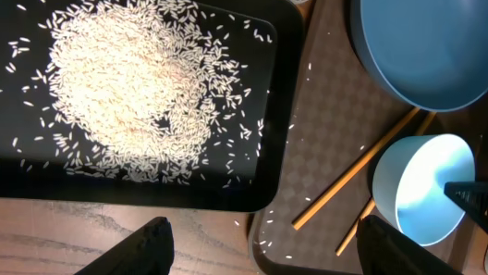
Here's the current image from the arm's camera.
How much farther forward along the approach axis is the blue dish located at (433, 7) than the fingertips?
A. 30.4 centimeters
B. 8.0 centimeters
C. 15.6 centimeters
A
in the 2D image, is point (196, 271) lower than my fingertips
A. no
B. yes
B
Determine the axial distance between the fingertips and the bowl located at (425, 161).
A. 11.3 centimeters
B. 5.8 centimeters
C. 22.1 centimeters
C
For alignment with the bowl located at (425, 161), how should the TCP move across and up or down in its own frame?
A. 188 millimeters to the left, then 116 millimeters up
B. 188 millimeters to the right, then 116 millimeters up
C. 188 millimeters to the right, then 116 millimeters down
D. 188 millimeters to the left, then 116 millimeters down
C
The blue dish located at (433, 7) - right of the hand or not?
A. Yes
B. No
A
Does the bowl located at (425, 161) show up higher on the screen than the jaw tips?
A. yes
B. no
A
